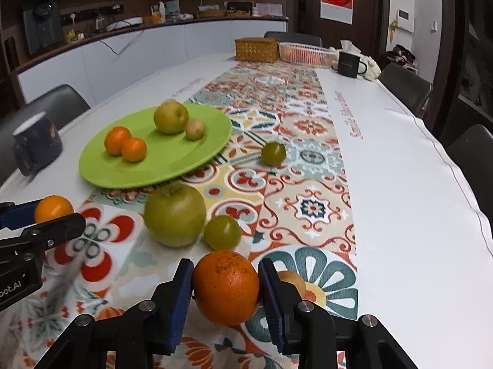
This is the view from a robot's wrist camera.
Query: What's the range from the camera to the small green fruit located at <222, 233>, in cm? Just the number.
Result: 16.2
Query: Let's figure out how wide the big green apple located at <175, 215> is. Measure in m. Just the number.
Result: 0.049
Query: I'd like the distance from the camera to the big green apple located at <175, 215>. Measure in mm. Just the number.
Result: 152
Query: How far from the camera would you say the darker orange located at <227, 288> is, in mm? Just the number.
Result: 97
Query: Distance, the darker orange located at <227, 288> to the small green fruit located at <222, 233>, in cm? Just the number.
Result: 6.8
